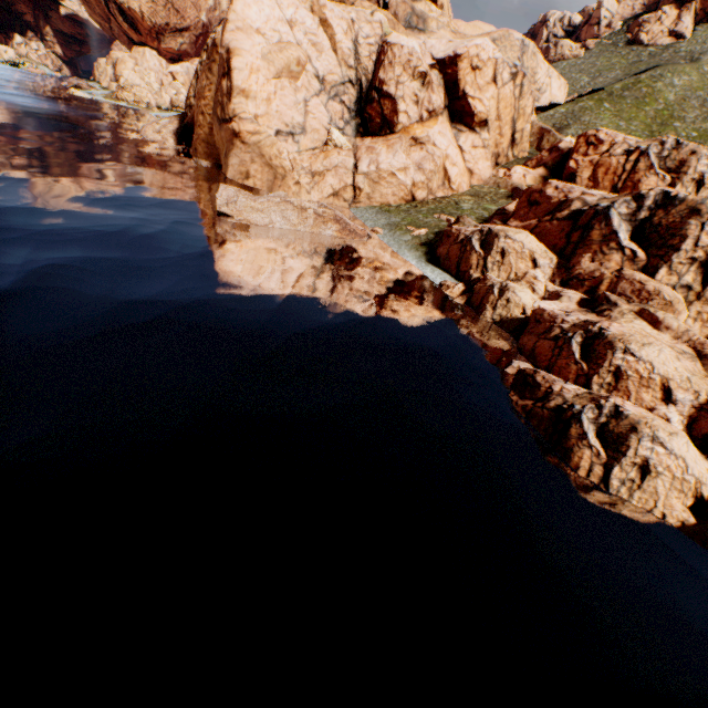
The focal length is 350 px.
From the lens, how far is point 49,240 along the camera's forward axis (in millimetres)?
17297

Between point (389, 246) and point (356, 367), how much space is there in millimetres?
19969

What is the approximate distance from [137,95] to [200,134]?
52022mm

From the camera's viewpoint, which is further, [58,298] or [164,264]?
[164,264]

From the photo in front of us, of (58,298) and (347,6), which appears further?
(347,6)

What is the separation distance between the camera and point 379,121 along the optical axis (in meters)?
45.9

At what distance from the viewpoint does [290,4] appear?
40594 mm

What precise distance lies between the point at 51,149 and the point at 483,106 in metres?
48.0

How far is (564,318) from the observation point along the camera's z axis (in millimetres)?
18266

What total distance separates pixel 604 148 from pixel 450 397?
1877 inches

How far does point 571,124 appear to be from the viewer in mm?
60219

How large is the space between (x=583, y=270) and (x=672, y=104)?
70.5 metres

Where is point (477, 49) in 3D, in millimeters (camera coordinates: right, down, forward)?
(15026, -37128, 43125)

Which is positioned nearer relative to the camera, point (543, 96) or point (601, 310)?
point (601, 310)

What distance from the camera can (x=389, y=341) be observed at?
56.0 feet

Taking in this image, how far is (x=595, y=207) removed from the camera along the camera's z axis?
23.5m

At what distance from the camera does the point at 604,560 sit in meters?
9.73

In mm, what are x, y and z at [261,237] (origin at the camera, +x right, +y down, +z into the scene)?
(-6585, -8319, 25234)

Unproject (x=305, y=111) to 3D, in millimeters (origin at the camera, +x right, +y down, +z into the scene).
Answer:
(-5867, -29602, 43156)

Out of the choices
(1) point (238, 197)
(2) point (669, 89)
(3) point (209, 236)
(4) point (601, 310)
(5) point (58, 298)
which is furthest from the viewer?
(2) point (669, 89)

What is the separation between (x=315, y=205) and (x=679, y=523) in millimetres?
28570

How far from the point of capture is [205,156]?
44.5m

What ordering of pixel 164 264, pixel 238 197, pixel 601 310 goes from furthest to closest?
1. pixel 238 197
2. pixel 601 310
3. pixel 164 264
